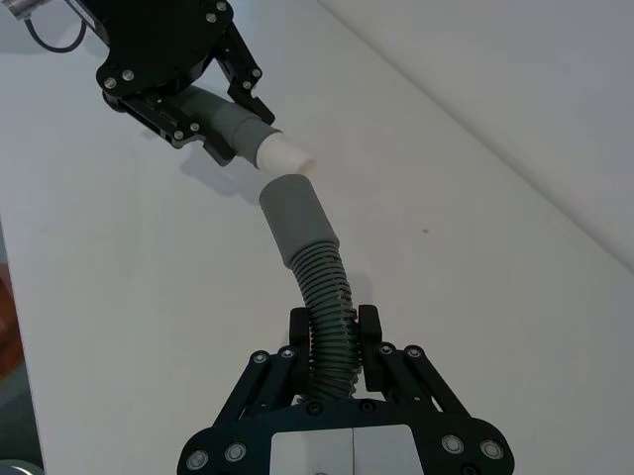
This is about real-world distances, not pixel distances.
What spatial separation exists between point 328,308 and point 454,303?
18.9cm

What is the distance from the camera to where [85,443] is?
24.4 cm

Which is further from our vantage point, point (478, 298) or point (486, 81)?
point (486, 81)

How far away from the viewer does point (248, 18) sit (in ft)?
1.794

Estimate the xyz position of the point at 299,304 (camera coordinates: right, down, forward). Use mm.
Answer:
(-12, 51, 298)

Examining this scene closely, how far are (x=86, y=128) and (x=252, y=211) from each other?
0.198m

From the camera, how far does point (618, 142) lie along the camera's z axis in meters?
0.345

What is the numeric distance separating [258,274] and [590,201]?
1.071 feet

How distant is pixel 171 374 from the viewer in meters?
0.266

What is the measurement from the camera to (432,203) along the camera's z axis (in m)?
0.378

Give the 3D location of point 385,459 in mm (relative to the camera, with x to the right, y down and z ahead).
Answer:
(18, 57, 99)

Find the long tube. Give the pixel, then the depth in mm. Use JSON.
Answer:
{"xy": [322, 297], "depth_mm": 165}

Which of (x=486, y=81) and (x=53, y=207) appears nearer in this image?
(x=53, y=207)

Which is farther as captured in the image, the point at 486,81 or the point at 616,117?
the point at 486,81

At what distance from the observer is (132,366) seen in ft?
0.881

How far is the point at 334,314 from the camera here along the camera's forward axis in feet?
0.533

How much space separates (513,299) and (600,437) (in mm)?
109

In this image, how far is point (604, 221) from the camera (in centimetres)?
36.8
